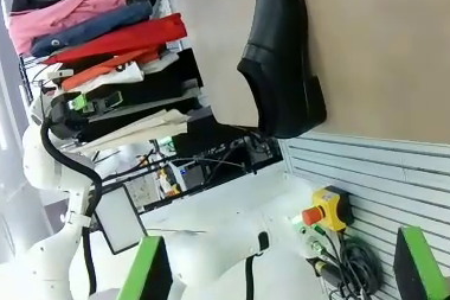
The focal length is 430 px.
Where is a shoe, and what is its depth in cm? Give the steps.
Location: (276, 68)
Endpoints: (245, 47), (307, 36)
Size in pixels = sqrt((307 - 245)^2 + (47 - 36)^2) = 63 px
Real size: about 8.7 cm
Depth = focal length * real size / size in pixels = 430 * 8.7 / 63 = 59.4 cm
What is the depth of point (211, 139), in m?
3.29
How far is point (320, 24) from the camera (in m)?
0.56
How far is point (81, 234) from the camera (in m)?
0.97
